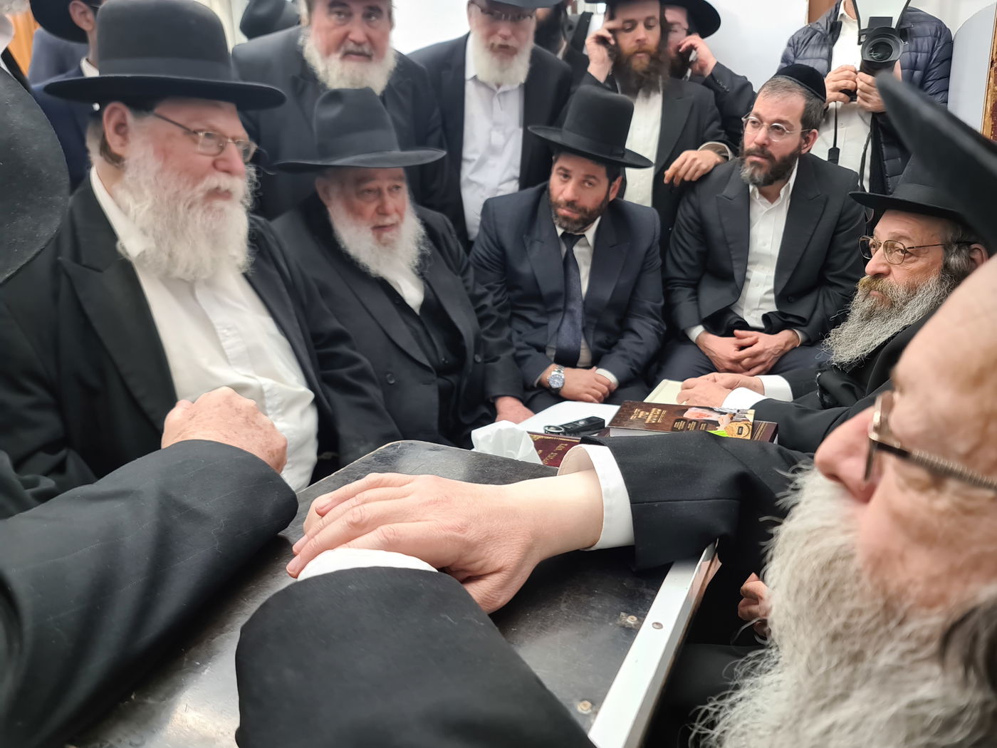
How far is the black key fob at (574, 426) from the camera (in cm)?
134.8
